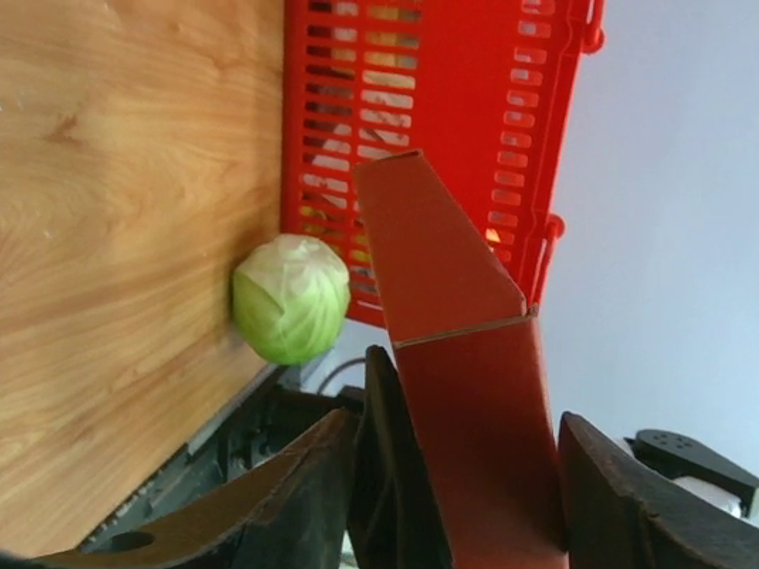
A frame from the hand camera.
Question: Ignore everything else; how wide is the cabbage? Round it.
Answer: 9 cm

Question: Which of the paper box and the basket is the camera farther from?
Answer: the basket

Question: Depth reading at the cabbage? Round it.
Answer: 45 cm

